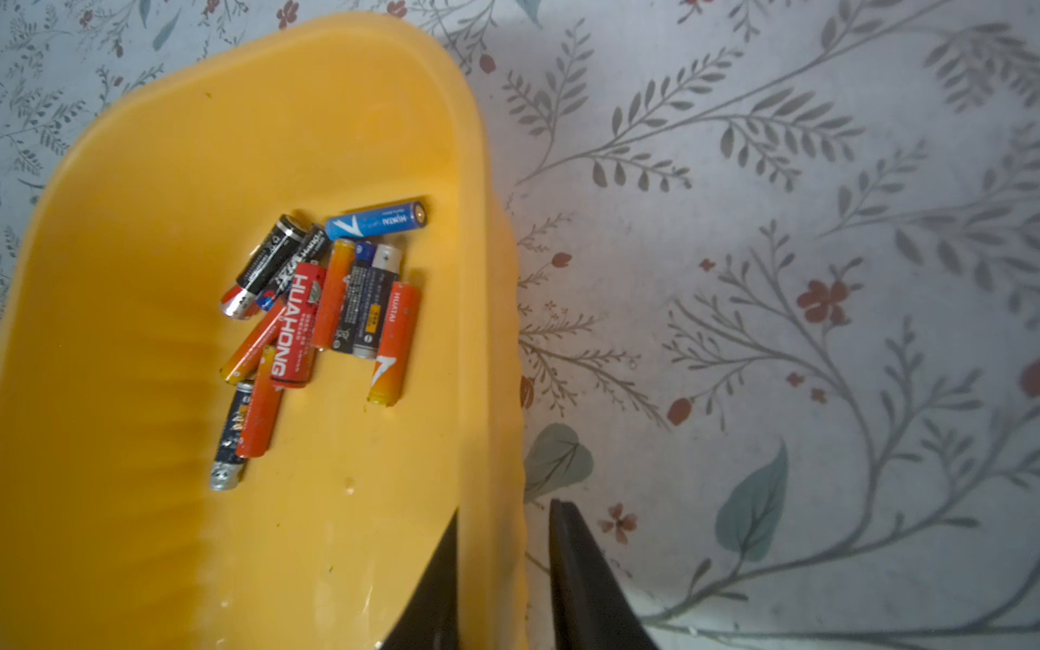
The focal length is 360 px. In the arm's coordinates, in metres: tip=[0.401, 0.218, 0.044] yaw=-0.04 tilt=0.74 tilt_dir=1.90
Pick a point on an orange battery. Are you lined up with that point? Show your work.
Orange battery: pixel (402, 305)
Spot straight below the gripper: (517, 525)
Error right in the image ≈ -0.051 m
Error up in the image ≈ 0.062 m
Image right, in the arm's axes = (cos(yaw), sin(yaw)) = (cos(-0.04), sin(-0.04)) = (0.999, -0.040)
Image up, in the arm's axes = (-sin(yaw), cos(yaw)) = (0.040, 0.999)
Move = error right * image right + error up * image up = -0.051 * (0.999, -0.040) + 0.062 * (0.040, 0.999) = (-0.048, 0.064) m
Target = tip + move = (0.401, 0.218) + (-0.048, 0.064) = (0.353, 0.282) m
Length of the move = sqrt((-0.048)^2 + 0.064^2) = 0.080 m
Lined up (within 0.02 m)? 0.080 >= 0.02, so no
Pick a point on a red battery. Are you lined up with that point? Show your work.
Red battery: pixel (294, 357)
Spot straight below the gripper: (517, 525)
Error right in the image ≈ -0.099 m
Error up in the image ≈ 0.045 m
Image right, in the arm's axes = (cos(yaw), sin(yaw)) = (cos(-0.04), sin(-0.04)) = (0.999, -0.040)
Image up, in the arm's axes = (-sin(yaw), cos(yaw)) = (0.040, 0.999)
Move = error right * image right + error up * image up = -0.099 * (0.999, -0.040) + 0.045 * (0.040, 0.999) = (-0.097, 0.049) m
Target = tip + move = (0.401, 0.218) + (-0.097, 0.049) = (0.304, 0.267) m
Length of the move = sqrt((-0.097)^2 + 0.049^2) = 0.109 m
Lined up (within 0.02 m)? 0.109 >= 0.02, so no
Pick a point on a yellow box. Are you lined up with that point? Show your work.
Yellow box: pixel (330, 118)
Spot straight below the gripper: (517, 525)
Error right in the image ≈ -0.064 m
Error up in the image ≈ 0.119 m
Image right, in the arm's axes = (cos(yaw), sin(yaw)) = (cos(-0.04), sin(-0.04)) = (0.999, -0.040)
Image up, in the arm's axes = (-sin(yaw), cos(yaw)) = (0.040, 0.999)
Move = error right * image right + error up * image up = -0.064 * (0.999, -0.040) + 0.119 * (0.040, 0.999) = (-0.059, 0.121) m
Target = tip + move = (0.401, 0.218) + (-0.059, 0.121) = (0.342, 0.339) m
Length of the move = sqrt((-0.059)^2 + 0.121^2) = 0.135 m
Lined up (within 0.02 m)? 0.135 >= 0.02, so no
